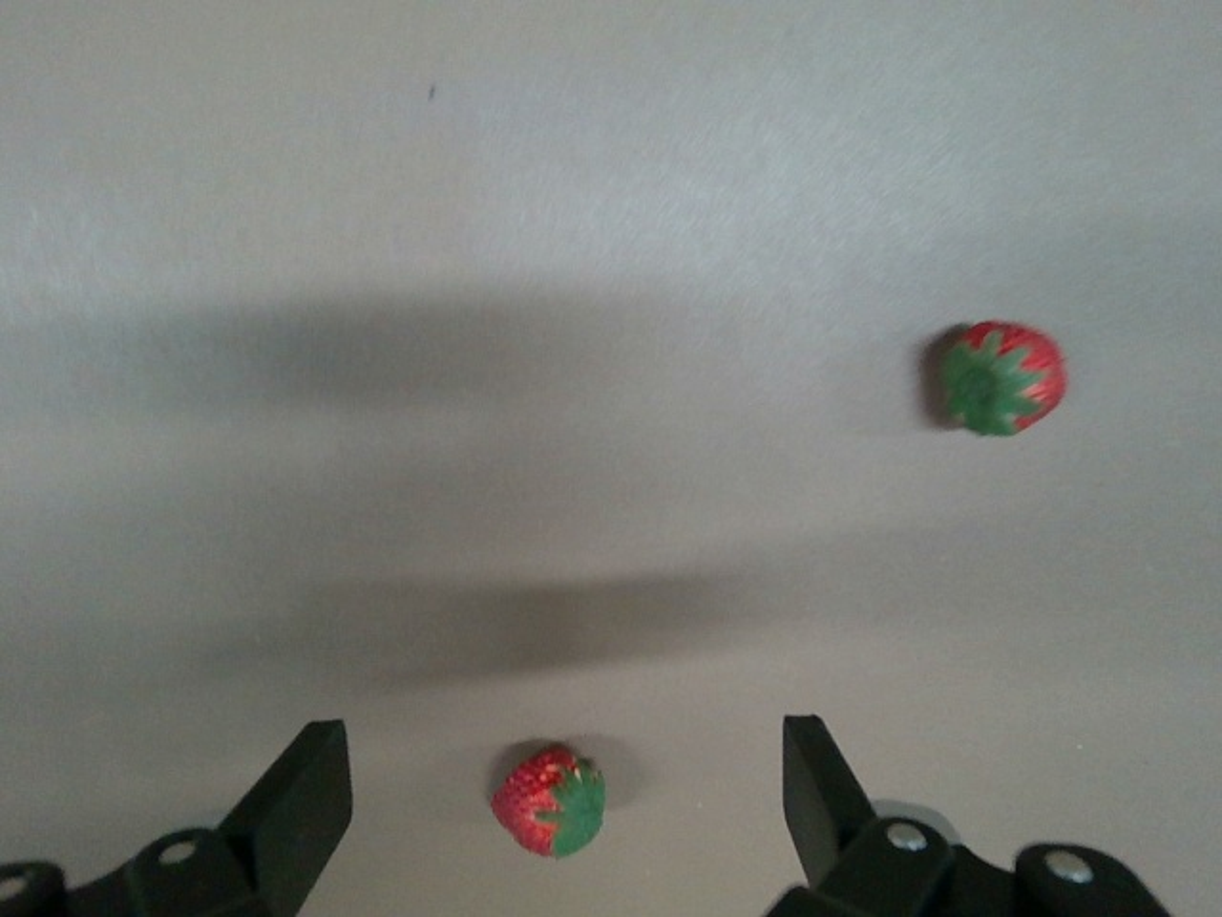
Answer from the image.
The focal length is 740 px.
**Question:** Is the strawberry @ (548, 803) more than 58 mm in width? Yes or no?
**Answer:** no

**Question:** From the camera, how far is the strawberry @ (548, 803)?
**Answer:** 23.5 cm

